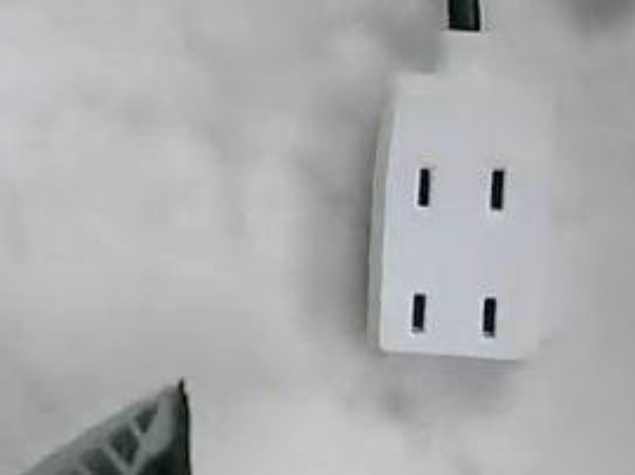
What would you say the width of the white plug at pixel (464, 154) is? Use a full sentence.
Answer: For the white plug at pixel (464, 154), the width is 28 millimeters.
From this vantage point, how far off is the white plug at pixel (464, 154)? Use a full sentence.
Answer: The depth of the white plug at pixel (464, 154) is 178 millimeters.
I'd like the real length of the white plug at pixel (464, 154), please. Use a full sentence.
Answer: A ruler laid along the white plug at pixel (464, 154) would read about 47 millimeters.
